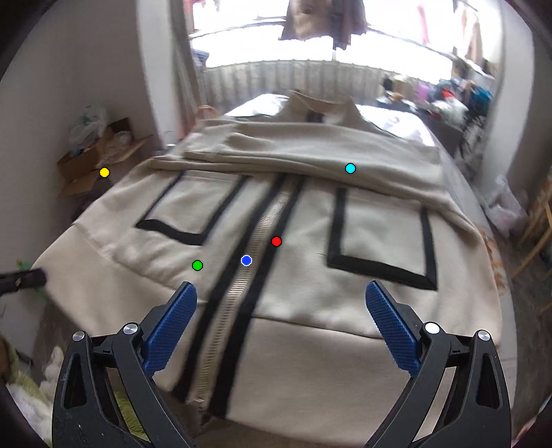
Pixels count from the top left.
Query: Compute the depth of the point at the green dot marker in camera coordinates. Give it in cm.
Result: 17.2
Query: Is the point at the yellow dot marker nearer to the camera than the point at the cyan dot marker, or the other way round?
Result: point at the cyan dot marker
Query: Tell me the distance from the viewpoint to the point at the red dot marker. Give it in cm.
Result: 19.1
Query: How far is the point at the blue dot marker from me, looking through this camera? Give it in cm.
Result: 17.8
